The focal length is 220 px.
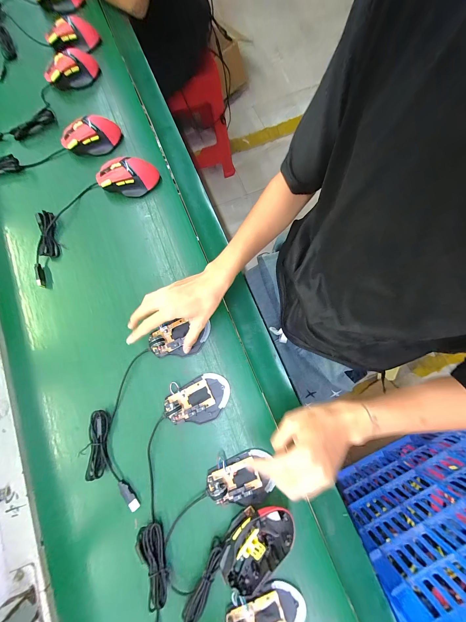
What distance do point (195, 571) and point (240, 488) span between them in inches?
5.36

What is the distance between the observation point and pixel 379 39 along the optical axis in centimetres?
17.5

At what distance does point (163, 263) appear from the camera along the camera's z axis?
0.442m

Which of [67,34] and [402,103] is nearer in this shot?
[402,103]

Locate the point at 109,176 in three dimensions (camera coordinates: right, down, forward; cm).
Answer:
(-23.8, -26.0, 43.2)

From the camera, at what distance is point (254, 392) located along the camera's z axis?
0.390m

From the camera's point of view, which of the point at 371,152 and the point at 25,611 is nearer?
the point at 371,152

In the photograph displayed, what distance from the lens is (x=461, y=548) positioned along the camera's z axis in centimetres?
36.4

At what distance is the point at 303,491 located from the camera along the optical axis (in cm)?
27.7

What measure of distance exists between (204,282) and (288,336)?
0.678ft

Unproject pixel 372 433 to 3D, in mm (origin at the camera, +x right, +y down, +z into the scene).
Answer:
(186, 164, 298)

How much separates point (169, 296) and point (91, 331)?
0.190m

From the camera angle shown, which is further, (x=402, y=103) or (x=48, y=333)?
(x=48, y=333)

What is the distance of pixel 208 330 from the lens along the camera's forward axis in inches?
15.97

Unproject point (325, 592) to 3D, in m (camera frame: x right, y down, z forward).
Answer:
(0.136, 0.413, 0.328)

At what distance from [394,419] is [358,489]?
1.414 ft

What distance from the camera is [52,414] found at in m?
0.380

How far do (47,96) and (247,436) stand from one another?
2.753 feet

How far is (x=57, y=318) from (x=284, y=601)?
1.898ft

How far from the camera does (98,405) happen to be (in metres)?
0.389

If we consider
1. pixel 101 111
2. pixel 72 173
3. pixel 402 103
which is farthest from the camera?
pixel 101 111

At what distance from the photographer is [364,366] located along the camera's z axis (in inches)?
16.58

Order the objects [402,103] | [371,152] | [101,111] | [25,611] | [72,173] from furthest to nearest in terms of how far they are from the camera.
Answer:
[101,111] → [72,173] → [25,611] → [371,152] → [402,103]
